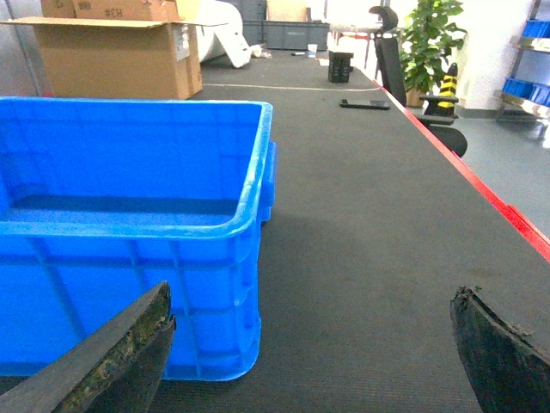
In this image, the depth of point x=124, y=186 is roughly 55.1 cm.
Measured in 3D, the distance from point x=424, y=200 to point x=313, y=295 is 33.8 cm.
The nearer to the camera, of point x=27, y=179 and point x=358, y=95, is point x=27, y=179.
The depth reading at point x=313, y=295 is 40.7 cm.
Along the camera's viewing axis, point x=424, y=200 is 62.8 cm out.
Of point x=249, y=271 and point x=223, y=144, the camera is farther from point x=223, y=144.
